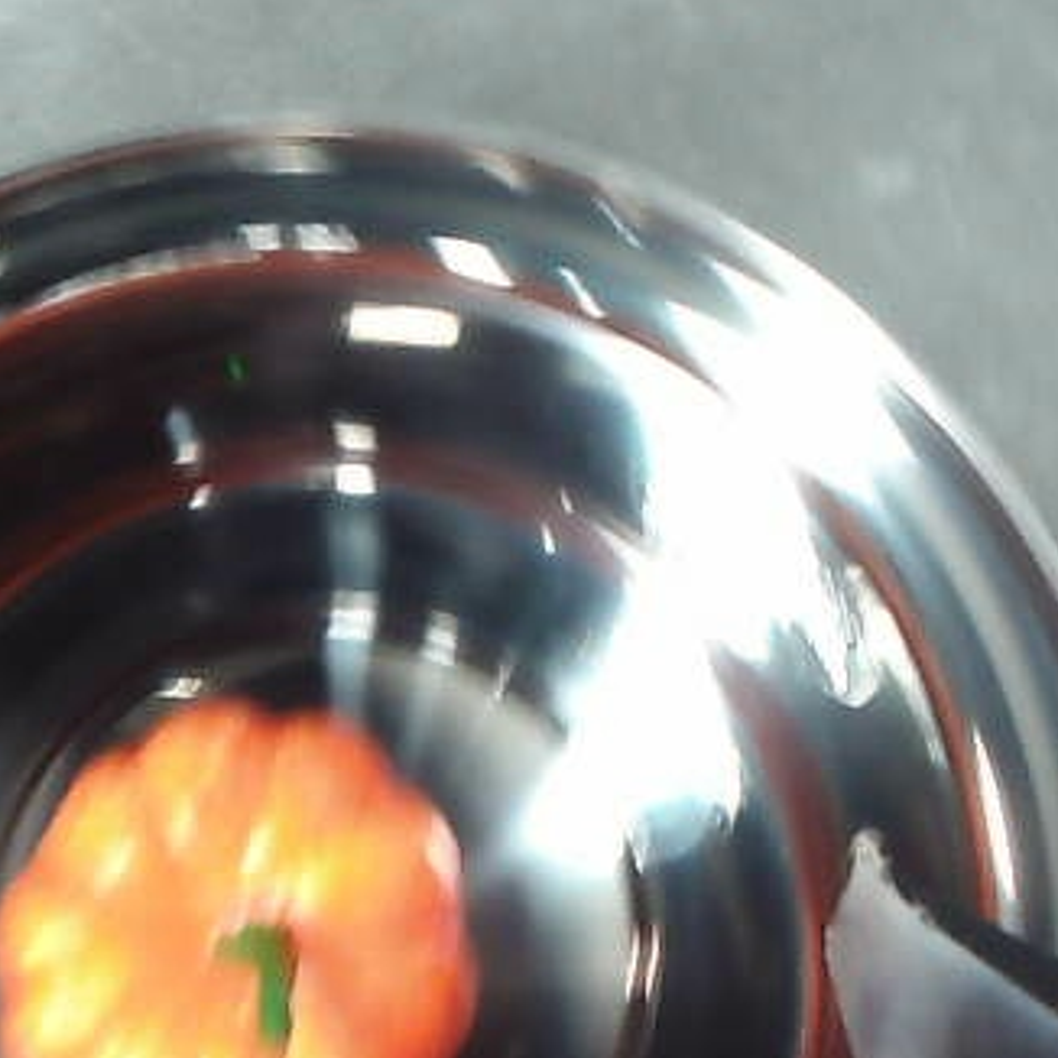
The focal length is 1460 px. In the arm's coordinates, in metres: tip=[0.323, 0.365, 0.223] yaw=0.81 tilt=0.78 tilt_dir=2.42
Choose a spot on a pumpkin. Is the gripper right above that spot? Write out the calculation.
Pumpkin: pixel (232, 952)
Spot straight below the gripper: (346, 1029)
Offset right in the picture ≈ -0.017 m
Offset up in the picture ≈ 0.012 m
Picture right, in the arm's axes = (cos(yaw), sin(yaw)) = (cos(0.81), sin(0.81)) = (0.689, 0.724)
Picture up, in the arm's axes = (-sin(yaw), cos(yaw)) = (-0.724, 0.689)
Move = offset right × picture right + offset up × picture up = -0.017 × (0.689, 0.724) + 0.012 × (-0.724, 0.689) = (-0.020, -0.004) m
New position = tip + move = (0.323, 0.365) + (-0.020, -0.004) = (0.303, 0.361) m
Length of the move = √((-0.020)² + (-0.004)²) = 0.02040 m
Lined up (within 0.02 m)? 0.02040 ≥ 0.02, so no
